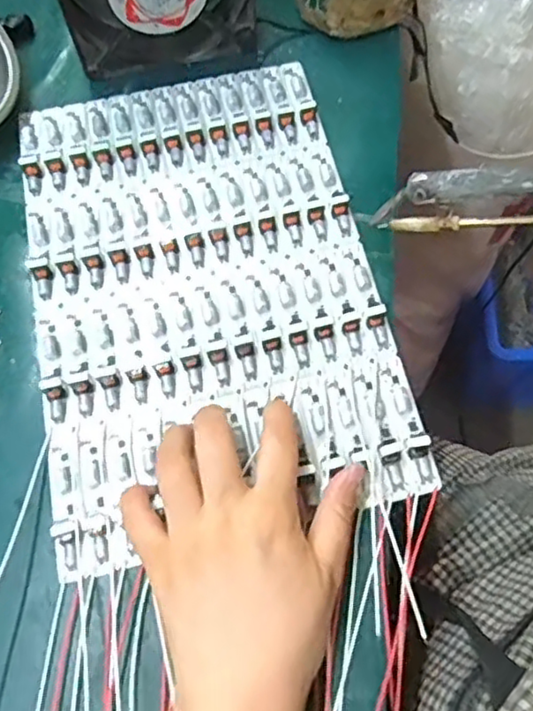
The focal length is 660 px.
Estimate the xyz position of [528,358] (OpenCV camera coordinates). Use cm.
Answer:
(34.6, 0.3, 86.9)

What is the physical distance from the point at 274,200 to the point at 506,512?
0.26 meters

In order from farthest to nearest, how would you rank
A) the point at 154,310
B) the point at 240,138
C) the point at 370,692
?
the point at 240,138 → the point at 154,310 → the point at 370,692

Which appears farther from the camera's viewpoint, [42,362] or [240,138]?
[240,138]

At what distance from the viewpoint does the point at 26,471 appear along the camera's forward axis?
13.89 inches

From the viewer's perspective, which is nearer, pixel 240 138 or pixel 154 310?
pixel 154 310

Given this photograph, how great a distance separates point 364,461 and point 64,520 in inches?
5.97

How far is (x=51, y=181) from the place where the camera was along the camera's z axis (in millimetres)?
416

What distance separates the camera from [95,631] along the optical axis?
0.33 meters

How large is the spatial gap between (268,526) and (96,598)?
100 millimetres

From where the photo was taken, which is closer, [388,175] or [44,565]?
[44,565]

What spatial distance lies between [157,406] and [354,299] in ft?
0.41

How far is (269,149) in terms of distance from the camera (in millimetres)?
421

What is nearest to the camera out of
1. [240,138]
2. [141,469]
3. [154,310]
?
[141,469]

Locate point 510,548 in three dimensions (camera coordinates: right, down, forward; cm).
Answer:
(15.5, 12.2, 42.4)

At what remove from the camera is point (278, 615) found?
28.1 centimetres

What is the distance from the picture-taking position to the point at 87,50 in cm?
43.2

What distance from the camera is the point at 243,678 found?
26.9 centimetres

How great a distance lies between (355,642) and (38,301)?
25.0 centimetres

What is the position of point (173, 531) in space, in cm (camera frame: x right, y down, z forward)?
(-4.1, 7.8, 30.1)

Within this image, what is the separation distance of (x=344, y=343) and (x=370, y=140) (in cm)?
14.5

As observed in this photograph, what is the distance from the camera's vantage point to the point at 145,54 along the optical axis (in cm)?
44.4

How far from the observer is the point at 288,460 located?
1.037 ft
